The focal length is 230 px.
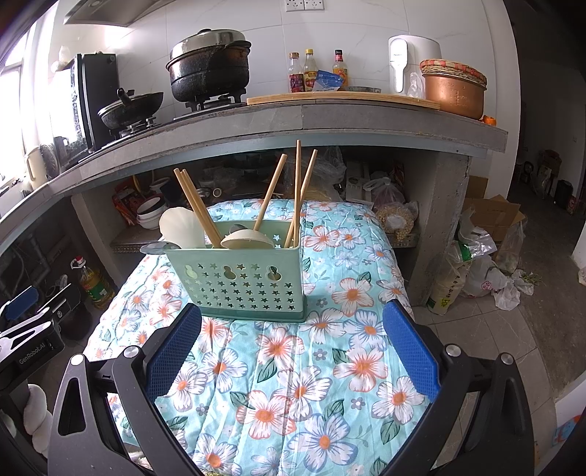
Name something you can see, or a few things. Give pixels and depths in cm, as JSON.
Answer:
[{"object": "pale green utensil basket", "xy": [238, 278], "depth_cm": 28.2}, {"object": "round cream ladle", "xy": [247, 240], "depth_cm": 23.4}, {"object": "stone counter", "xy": [293, 121], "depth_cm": 44.3}, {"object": "copper pot", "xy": [452, 89], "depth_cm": 36.5}, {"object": "cream scalloped spoon", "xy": [181, 227], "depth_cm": 29.2}, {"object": "black pot", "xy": [210, 69], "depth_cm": 48.2}]

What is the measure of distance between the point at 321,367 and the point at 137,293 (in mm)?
362

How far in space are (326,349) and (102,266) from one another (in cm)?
128.1

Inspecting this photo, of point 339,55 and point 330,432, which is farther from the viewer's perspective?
point 339,55

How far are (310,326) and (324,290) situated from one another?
0.235 feet

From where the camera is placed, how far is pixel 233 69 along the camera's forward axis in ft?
1.70

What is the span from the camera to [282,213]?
52.5 centimetres

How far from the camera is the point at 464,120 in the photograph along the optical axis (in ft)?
1.23

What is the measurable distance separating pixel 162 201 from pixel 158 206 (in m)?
0.04

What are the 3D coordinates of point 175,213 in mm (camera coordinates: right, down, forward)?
(-161, -40, 284)

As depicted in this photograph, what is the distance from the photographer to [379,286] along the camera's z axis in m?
0.35

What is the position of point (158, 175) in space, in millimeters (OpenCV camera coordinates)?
(-777, -392, 1126)

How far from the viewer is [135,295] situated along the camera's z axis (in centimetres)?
35.8

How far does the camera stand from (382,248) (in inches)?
16.99

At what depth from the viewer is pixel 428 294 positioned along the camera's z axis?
2.636 feet

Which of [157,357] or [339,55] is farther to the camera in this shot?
[339,55]

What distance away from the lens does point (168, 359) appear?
7.2 centimetres

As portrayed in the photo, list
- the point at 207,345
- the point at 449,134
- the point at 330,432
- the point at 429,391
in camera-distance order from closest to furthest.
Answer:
the point at 429,391 → the point at 330,432 → the point at 207,345 → the point at 449,134
